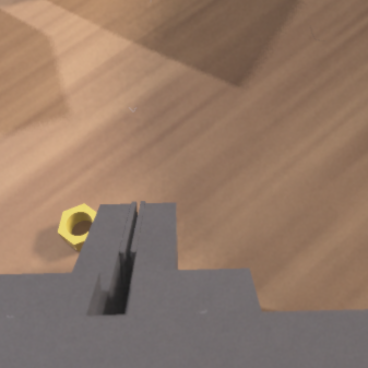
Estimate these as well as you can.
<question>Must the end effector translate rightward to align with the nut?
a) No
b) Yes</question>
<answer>a)</answer>
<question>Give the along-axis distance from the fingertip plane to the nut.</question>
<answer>11 millimetres</answer>
